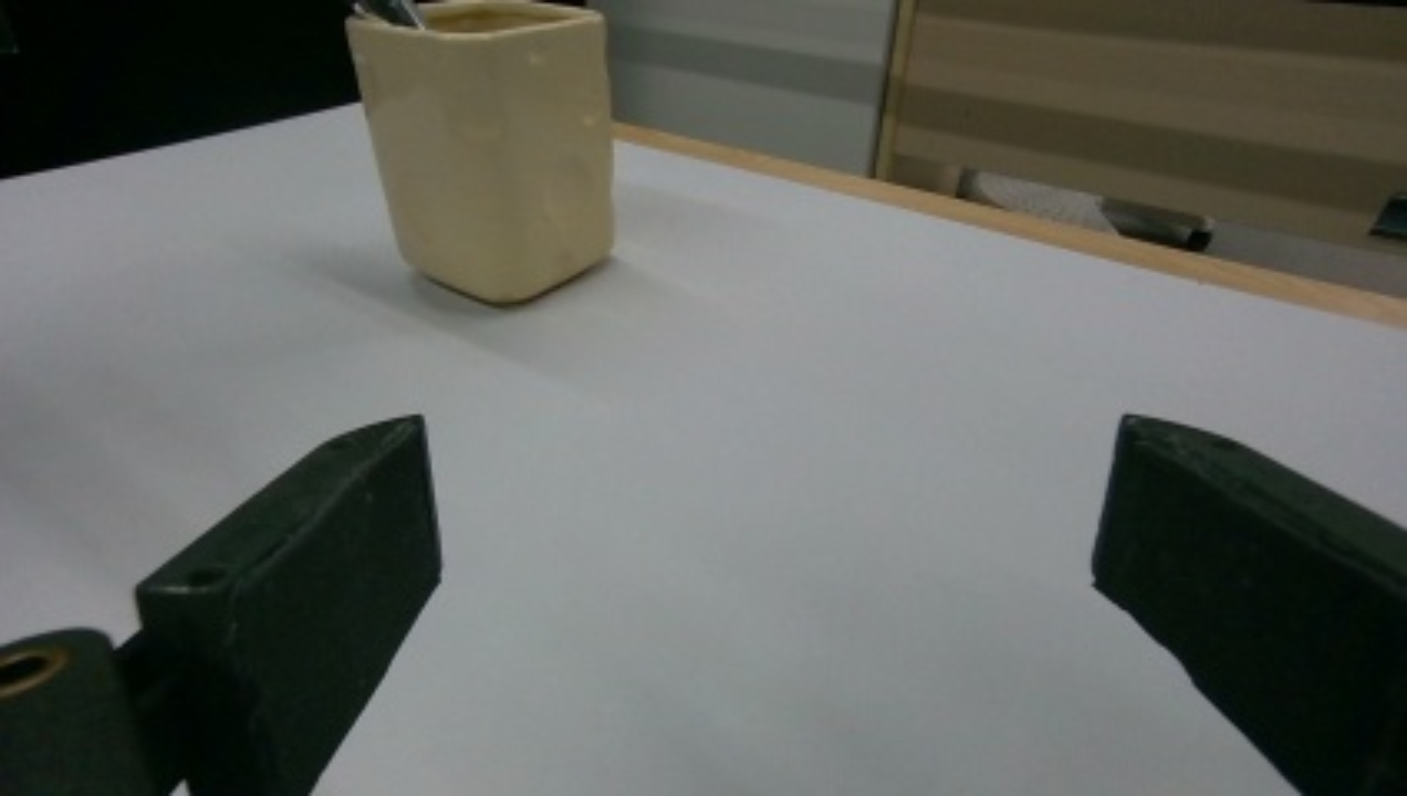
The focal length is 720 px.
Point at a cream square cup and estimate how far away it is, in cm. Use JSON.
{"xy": [486, 87], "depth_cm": 25.8}
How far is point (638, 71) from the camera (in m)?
1.667
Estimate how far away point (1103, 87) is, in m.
1.204
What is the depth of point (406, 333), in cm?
29.7
